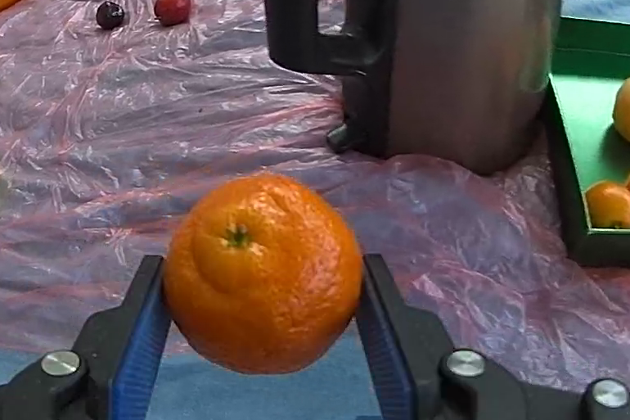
Q: What sign is the tray at (592, 72)'s horizontal offset from centre if rightward counts as positive, negative or positive?
A: positive B: negative
A: A: positive
Q: Does moving the tray at (592, 72) to the image centre require decreasing its x-coordinate?
A: no B: yes
A: B: yes
